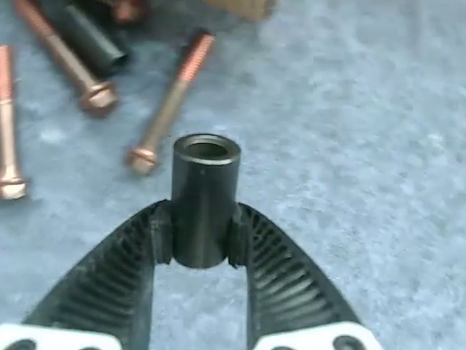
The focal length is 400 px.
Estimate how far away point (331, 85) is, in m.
0.202
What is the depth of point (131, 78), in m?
0.201
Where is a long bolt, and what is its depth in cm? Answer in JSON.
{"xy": [98, 99], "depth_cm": 18.5}
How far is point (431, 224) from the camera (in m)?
0.201
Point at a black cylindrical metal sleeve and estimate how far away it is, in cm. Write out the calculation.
Pixel: (201, 241)
Opposite edges: (199, 267), (208, 134)
Span in the image = sqrt((208 - 199)^2 + (267 - 134)^2) = 133 px
Actual span ≈ 3.8 cm
Distance = focal length * actual span / span in the image = 400 * 3.8 / 133 = 11.4 cm
